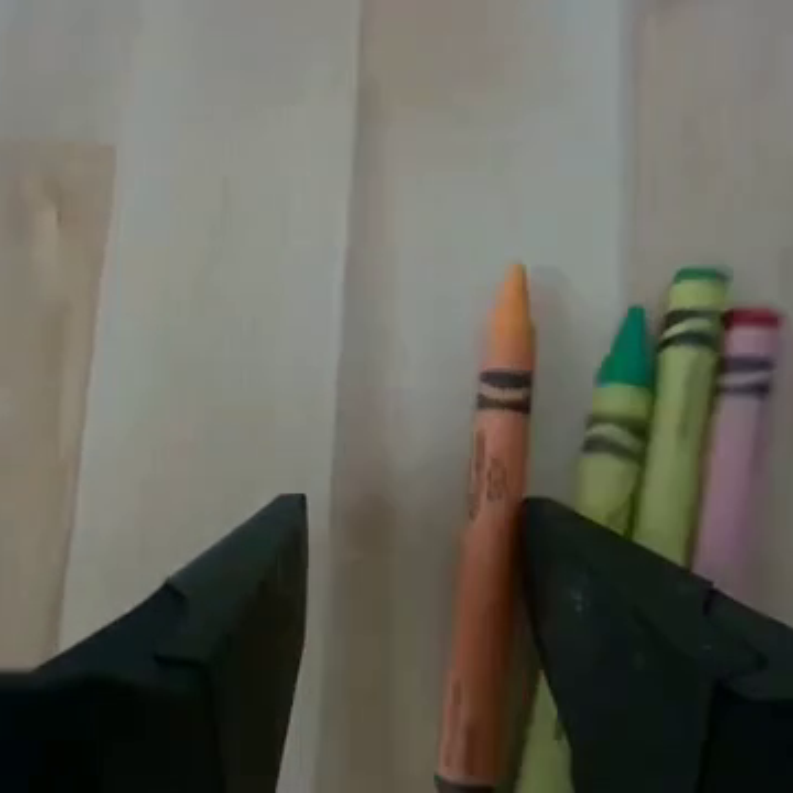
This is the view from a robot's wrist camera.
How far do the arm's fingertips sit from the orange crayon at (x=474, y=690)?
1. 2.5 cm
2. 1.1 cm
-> 1
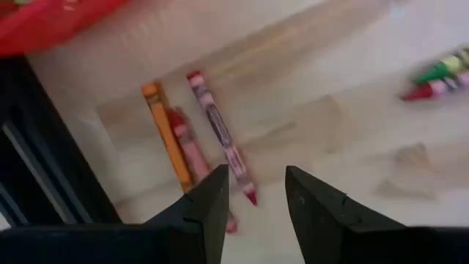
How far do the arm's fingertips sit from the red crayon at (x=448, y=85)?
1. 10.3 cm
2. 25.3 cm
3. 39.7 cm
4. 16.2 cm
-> 1
